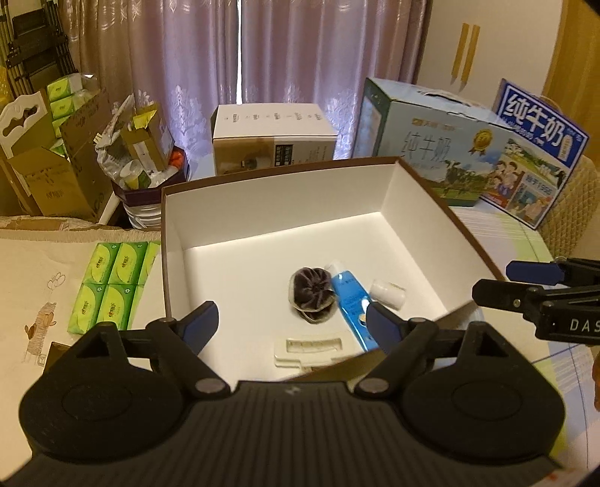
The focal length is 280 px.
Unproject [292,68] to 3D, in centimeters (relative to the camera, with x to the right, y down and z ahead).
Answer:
(-0.5, -79.5, 114.2)

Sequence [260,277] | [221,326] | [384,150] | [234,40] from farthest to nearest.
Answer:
1. [234,40]
2. [384,150]
3. [260,277]
4. [221,326]

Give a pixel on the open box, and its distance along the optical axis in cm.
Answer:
(403, 195), 40.6 cm

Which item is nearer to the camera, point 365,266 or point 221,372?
point 221,372

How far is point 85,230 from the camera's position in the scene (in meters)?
0.752

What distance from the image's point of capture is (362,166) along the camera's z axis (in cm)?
38.6

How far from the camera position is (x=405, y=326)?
10.5cm

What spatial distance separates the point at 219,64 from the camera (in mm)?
1110

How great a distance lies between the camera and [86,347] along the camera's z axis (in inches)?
2.68

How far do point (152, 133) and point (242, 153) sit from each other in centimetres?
58.6

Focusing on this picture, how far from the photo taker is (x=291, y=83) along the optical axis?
3.917 feet

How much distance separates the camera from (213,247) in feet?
1.304

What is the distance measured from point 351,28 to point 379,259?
113.6 centimetres

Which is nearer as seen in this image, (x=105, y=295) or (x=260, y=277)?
(x=260, y=277)

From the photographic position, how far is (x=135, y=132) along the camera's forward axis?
0.750m

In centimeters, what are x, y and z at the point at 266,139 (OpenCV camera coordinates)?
(-3.8, -13.8, 37.4)

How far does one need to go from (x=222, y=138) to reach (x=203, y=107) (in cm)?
113.8

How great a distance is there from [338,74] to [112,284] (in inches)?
49.60
